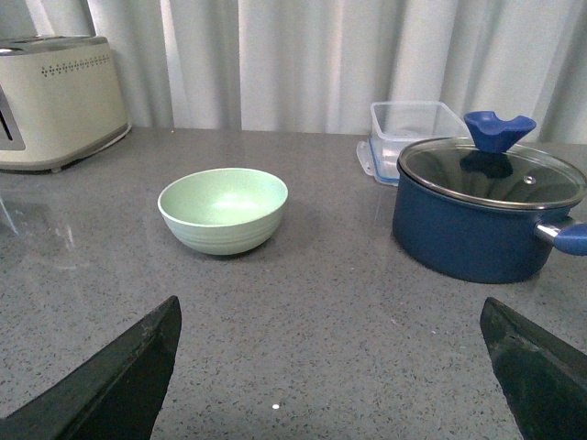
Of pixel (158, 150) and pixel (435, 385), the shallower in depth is pixel (435, 385).
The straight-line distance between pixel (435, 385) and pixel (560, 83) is 704 mm.
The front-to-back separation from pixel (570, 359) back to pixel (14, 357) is 198 mm.
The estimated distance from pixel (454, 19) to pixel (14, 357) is 762 mm.
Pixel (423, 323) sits 301 mm from the camera.
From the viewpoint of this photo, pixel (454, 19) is 632 mm away.
